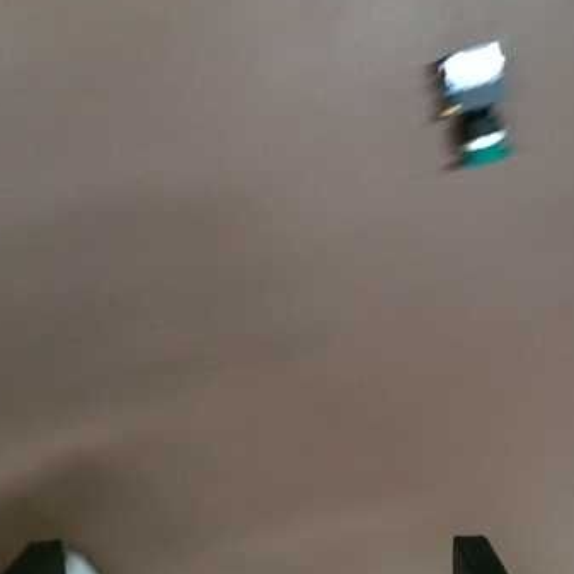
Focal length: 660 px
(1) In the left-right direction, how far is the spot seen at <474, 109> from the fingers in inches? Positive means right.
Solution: 5.2
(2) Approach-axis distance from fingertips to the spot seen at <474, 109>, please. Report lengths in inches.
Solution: 12.1
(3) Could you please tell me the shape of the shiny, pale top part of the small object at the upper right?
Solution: It looks roughly rectangular.
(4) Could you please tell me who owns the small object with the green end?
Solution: I can't tell from the photo.
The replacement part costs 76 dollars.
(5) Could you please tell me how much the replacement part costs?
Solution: The replacement part costs 76 dollars.
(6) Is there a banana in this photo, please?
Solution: No, there isn't.
